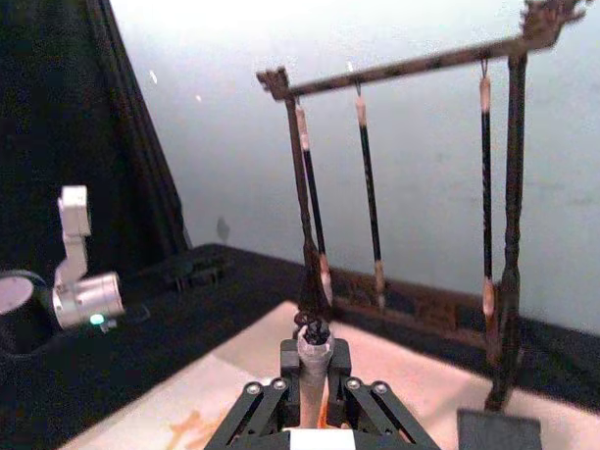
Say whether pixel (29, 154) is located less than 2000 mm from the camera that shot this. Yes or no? Yes
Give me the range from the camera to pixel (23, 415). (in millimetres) ~508 mm
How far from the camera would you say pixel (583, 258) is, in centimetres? ~45.3 cm
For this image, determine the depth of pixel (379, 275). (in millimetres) ~452 mm
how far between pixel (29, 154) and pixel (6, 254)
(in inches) ~9.4 in
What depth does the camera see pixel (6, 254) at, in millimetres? ~873 mm
